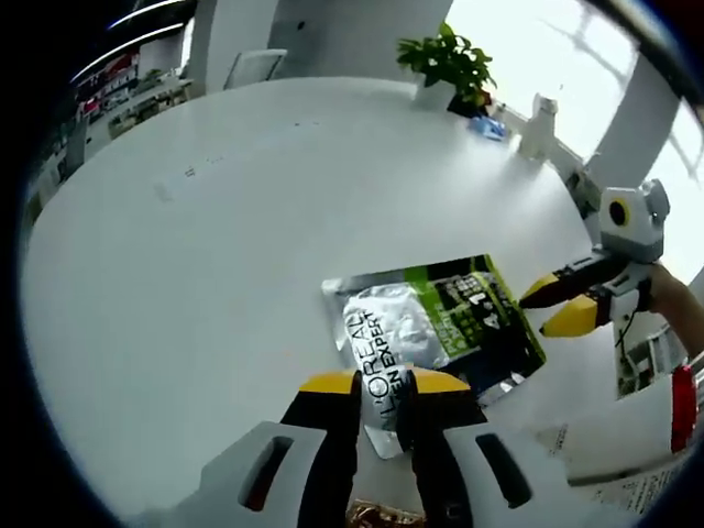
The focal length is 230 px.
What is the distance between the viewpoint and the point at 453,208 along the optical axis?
254mm

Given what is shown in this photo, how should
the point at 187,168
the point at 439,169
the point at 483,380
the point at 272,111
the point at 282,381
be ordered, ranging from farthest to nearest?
the point at 272,111 > the point at 439,169 > the point at 187,168 > the point at 483,380 > the point at 282,381

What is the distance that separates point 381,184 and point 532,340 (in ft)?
0.72

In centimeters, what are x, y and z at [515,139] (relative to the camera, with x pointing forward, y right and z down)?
(73.7, 59.4, -55.3)

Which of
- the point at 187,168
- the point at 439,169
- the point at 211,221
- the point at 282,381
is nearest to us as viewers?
the point at 282,381

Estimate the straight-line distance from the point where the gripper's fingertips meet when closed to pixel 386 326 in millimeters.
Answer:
28

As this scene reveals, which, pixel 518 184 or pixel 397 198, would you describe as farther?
pixel 518 184

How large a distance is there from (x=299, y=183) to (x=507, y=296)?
227 mm

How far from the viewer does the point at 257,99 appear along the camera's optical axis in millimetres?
405

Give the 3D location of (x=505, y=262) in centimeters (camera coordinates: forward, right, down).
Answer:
(21.8, 13.8, -0.8)

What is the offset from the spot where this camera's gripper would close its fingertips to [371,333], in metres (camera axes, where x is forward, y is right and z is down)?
(0.016, 0.000, -0.011)

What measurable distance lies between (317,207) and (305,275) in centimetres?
7.4

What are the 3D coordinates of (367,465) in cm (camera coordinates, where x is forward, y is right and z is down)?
(9.2, -0.4, 10.4)

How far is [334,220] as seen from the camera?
19.4 cm

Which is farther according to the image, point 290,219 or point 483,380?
point 290,219

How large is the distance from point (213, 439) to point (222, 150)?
0.32 meters

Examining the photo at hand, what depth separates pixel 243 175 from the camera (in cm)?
20.7

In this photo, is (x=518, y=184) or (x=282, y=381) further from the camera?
(x=518, y=184)

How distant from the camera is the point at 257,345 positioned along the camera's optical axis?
119mm

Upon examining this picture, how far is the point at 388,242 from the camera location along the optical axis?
192 millimetres

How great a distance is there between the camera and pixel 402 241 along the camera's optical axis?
0.20 m

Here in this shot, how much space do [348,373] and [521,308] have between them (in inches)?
6.61

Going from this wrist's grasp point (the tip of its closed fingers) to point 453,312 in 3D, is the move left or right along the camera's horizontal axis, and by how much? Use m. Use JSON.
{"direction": "right", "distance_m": 0.060}

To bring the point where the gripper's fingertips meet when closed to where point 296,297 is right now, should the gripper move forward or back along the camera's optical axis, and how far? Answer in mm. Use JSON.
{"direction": "forward", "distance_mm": 20}

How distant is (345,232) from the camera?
0.19 m

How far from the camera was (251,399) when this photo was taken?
9.9 centimetres

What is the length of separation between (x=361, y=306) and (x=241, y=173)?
197mm
